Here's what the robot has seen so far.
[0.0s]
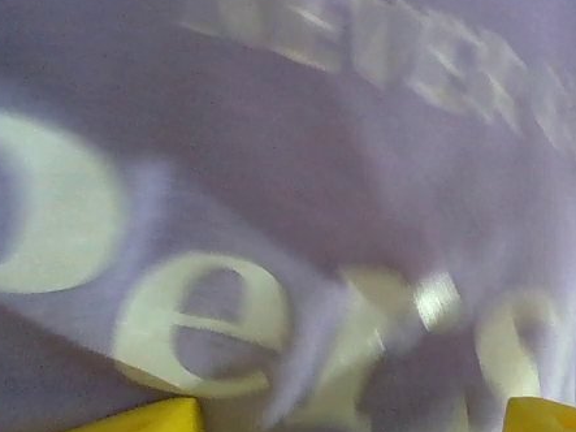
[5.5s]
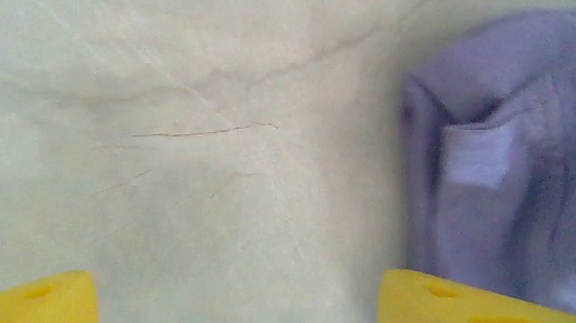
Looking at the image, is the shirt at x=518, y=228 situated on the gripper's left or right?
right
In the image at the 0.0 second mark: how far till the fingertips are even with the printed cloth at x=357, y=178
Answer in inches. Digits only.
0.8
